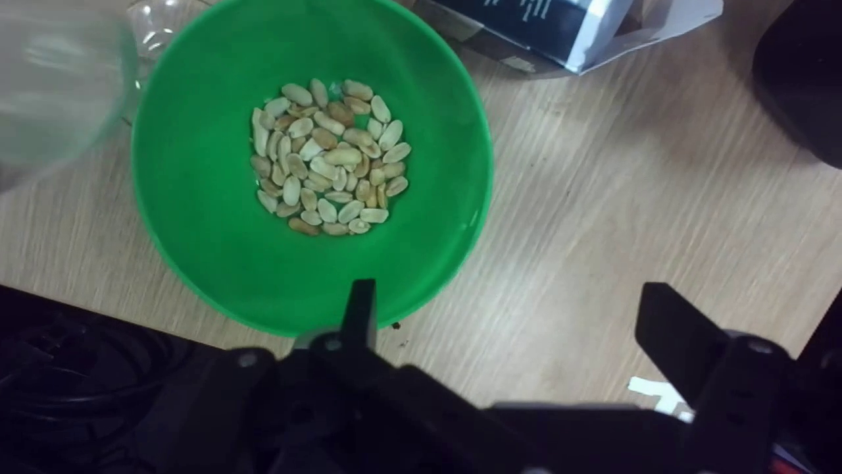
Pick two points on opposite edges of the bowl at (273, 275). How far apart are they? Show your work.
Actual size ≈ 15.4 cm
Edge pixels: (132, 168), (492, 168)
Size in the image = 492 - 132 = 360 px
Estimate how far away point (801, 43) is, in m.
0.239
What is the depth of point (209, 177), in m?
0.245
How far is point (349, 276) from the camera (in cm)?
27.1
